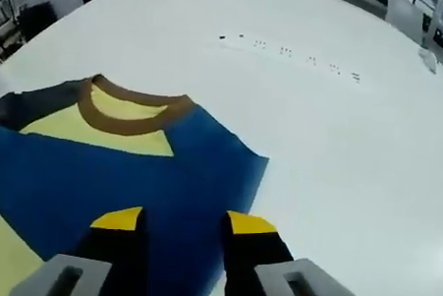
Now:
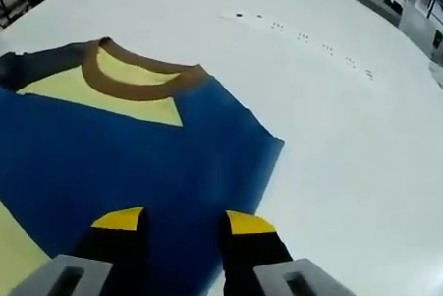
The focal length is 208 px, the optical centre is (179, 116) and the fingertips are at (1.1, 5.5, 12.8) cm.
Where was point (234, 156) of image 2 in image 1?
[222, 179]
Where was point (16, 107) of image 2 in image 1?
[19, 146]
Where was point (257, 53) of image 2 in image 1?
[241, 75]
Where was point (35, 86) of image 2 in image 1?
[36, 125]
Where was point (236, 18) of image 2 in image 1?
[219, 41]
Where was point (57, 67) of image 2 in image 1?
[55, 106]
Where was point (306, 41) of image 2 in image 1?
[290, 55]
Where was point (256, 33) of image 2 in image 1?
[240, 55]
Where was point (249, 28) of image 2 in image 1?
[233, 49]
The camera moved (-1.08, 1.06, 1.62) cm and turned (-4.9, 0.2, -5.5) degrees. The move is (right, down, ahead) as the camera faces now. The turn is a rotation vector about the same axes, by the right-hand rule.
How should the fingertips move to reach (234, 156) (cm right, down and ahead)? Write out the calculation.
Same point in image 1: (222, 179)
Lens distortion: small
With the camera's turn undone = (222, 179) rotated by (4.9, -0.2, 5.5) degrees = (215, 164)
Shift in x = 215 − 234 = -19 px
Pixels from centre = 215 − 179 = 36 px
Depth = (focal length × move right − pixels from centre × move ahead) ÷ shift = (208 × (-1.08) − 36 × 1.62) ÷ (-19) = (-224.64 − 58.32) ÷ (-19) = -282.96 ÷ (-19) = 14.9 cm
Right of the camera ≈ 4.1 cm
Down from the camera ≈ 3.0 cm
Offset = (right, down, depth) − fingertips = (4.1, 3.0, 14.9) − (1.1, 5.5, 12.8) = (3.0, -2.5, 2.1) cm
Is that point where the fingertips would close? no
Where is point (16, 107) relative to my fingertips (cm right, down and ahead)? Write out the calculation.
Same point in image 1: (19, 146)
Lens distortion: too large to triangulate
Depth ≈ 16.7 cm
Right of the camera ≈ -17.0 cm
Down from the camera ≈ -1.0 cm
Offset = (right, down, depth) − fingertips = (-17.0, -1.0, 16.7) − (1.1, 5.5, 12.8) = (-18.1, -6.5, 3.9) cm
Is that point where the fingertips would close? no
